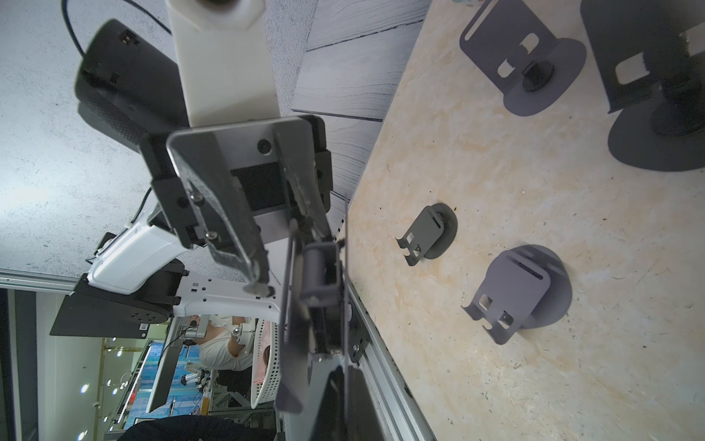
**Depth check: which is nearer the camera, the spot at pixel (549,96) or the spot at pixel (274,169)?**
the spot at pixel (274,169)

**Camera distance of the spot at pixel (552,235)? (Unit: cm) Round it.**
about 26 centimetres

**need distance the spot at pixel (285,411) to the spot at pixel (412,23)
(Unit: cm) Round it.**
about 78 centimetres

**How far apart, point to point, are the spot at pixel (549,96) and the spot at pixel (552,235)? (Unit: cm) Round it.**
about 16 centimetres

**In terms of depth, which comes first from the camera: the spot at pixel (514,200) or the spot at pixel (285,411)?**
the spot at pixel (285,411)

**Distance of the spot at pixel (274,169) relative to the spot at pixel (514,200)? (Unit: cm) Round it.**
about 29 centimetres

